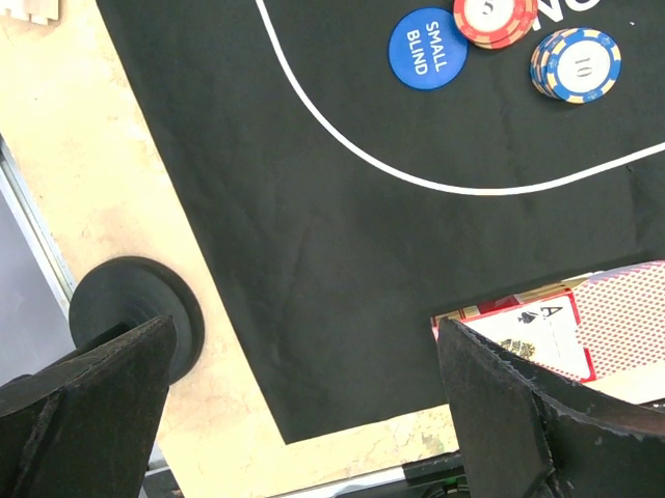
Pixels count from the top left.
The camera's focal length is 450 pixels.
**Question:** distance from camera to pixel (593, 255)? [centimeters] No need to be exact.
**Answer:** 29 cm

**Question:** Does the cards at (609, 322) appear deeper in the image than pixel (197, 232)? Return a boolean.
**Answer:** false

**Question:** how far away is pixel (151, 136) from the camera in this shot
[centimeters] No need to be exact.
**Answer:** 32 cm

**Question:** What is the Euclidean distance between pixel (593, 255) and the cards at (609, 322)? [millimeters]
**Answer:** 44 mm

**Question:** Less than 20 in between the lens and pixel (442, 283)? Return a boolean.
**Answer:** true

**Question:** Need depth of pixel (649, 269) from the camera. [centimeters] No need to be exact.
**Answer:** 27 cm

